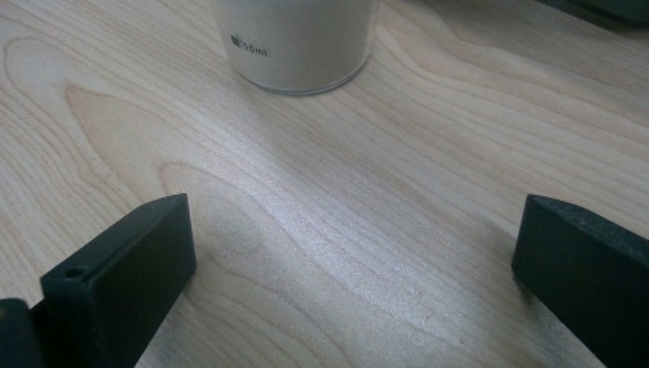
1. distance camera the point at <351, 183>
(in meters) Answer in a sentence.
From the lens, the point at <351, 183> is about 0.099 m away.
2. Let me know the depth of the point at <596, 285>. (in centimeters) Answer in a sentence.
From where the picture was taken, the point at <596, 285> is about 6.0 cm away.
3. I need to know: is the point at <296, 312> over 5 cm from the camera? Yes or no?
yes
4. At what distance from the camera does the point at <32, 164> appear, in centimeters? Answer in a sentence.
Along the camera's viewing axis, the point at <32, 164> is 10.4 cm out.
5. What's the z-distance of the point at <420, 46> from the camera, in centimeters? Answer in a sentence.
From the viewpoint of this photo, the point at <420, 46> is 12.6 cm away.
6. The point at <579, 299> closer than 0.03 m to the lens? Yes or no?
no
